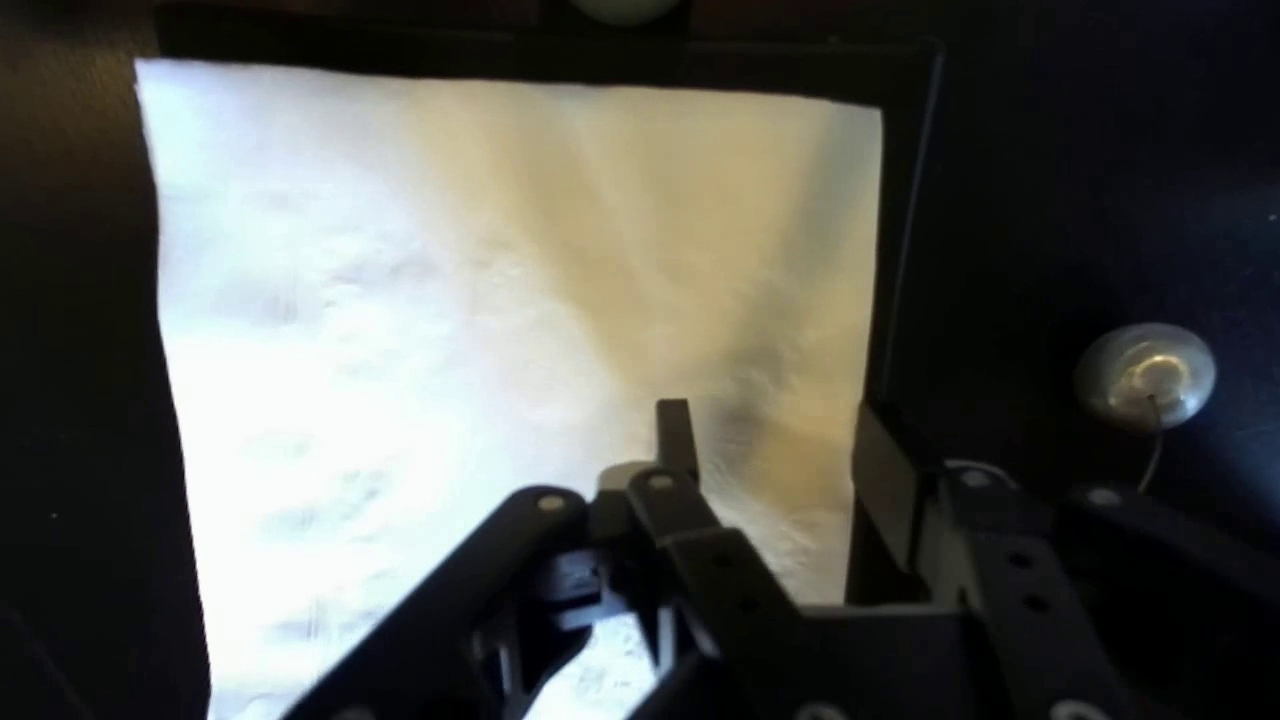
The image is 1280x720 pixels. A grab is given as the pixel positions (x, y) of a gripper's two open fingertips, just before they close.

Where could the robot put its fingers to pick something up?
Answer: [[1080, 442], [1174, 292]]

